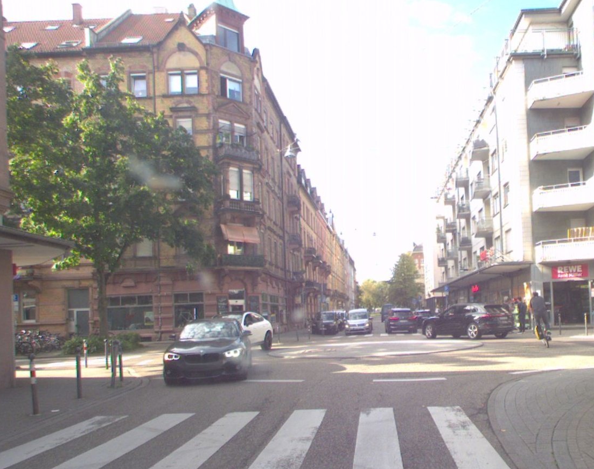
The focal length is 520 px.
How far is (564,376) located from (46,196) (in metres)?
18.2

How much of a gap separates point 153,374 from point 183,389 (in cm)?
412

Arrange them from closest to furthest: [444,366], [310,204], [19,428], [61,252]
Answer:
1. [19,428]
2. [444,366]
3. [61,252]
4. [310,204]

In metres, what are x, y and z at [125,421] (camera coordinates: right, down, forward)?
(-2.37, 2.64, 7.66)

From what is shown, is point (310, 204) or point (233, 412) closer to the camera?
point (233, 412)

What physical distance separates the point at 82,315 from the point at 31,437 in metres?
30.6

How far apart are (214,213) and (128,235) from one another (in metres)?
6.11

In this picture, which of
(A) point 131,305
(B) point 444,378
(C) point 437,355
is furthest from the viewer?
(A) point 131,305

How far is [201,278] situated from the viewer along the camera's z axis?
3442 centimetres

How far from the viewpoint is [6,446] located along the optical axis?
21.3 feet

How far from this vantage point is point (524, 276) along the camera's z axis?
2765cm

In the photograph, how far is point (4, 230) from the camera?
10851 mm

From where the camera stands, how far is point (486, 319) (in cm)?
2074

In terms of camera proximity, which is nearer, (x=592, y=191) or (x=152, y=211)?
(x=592, y=191)

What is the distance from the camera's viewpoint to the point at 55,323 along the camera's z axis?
1403 inches

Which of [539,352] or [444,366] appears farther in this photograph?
[539,352]

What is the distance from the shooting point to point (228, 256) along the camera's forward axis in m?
34.0

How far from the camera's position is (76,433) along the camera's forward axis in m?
7.10

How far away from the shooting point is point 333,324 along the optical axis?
127 feet

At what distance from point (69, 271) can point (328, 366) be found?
1066 inches

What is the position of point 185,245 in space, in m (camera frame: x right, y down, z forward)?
(-5.59, 0.70, 29.28)

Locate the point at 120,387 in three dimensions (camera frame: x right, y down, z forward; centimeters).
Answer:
(-366, 329, 1167)

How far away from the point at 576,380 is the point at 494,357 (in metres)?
4.61
